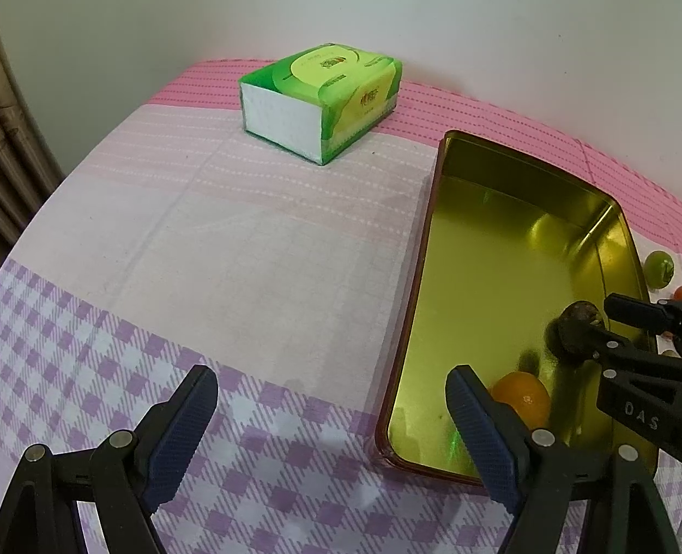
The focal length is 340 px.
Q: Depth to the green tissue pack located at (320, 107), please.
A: That's 23.1 centimeters.
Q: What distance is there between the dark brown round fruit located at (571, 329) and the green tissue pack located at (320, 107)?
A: 23.5 centimeters or so.
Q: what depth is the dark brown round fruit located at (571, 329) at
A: Roughly 17.8 centimeters from the viewpoint.
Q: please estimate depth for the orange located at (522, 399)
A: Roughly 14.7 centimeters.
